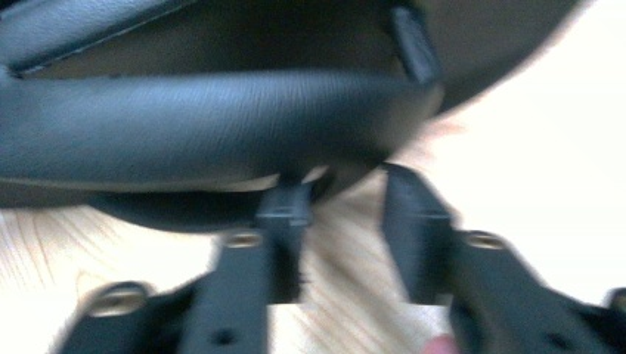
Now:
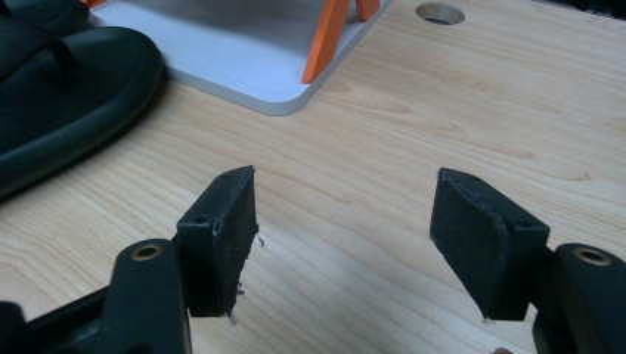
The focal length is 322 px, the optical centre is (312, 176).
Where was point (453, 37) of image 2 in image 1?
out of view
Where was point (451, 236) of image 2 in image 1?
on the gripper
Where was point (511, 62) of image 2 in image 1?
out of view
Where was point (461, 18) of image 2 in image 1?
out of view
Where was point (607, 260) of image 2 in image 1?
on the gripper
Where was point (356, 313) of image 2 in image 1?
out of view
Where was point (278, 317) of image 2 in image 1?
out of view
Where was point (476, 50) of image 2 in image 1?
out of view
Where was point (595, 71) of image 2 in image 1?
out of view
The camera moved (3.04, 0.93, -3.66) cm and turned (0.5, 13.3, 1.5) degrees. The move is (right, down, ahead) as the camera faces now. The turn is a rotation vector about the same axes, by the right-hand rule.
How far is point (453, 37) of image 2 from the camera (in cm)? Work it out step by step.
In image 1: out of view, so can't triangulate
Depth by eye ≈ 30.2 cm
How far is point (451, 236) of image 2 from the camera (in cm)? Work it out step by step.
In image 1: it moves with the camera, so can't triangulate
Depth by eye ≈ 9.0 cm
